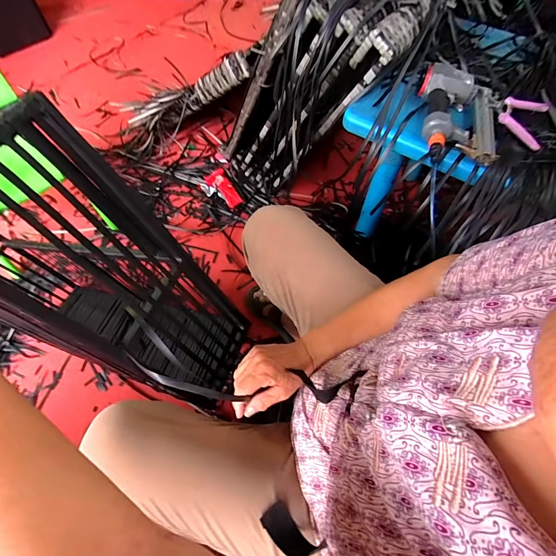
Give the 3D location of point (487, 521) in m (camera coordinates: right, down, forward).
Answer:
(0.104, 0.120, 0.156)

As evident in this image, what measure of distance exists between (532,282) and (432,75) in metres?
0.619

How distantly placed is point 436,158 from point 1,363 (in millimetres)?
1229

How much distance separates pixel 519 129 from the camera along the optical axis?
643 millimetres

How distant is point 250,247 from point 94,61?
1865 millimetres

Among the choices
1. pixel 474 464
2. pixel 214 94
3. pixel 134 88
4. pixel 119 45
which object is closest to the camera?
pixel 474 464

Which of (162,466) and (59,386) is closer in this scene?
(162,466)

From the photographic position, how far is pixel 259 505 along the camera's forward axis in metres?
0.376

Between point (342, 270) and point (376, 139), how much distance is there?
0.349 metres

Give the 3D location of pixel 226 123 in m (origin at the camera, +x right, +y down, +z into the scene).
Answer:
(-0.239, -0.716, 1.461)

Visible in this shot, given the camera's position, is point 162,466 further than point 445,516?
Yes

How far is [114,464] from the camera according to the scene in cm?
35.8

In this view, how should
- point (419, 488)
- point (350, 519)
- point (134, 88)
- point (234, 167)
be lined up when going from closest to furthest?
point (419, 488)
point (350, 519)
point (234, 167)
point (134, 88)

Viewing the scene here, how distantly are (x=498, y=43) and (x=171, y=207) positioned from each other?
1107 mm

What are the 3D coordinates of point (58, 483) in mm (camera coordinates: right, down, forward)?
(-133, 124, 191)

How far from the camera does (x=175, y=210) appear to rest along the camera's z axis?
3.931 ft

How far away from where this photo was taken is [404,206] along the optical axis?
4.015 feet

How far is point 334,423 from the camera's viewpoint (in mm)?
378

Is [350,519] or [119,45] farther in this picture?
[119,45]

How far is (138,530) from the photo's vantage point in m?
0.203

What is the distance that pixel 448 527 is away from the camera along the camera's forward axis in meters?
0.175

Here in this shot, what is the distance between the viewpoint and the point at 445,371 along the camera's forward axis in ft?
0.775

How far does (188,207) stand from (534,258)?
111.9 centimetres
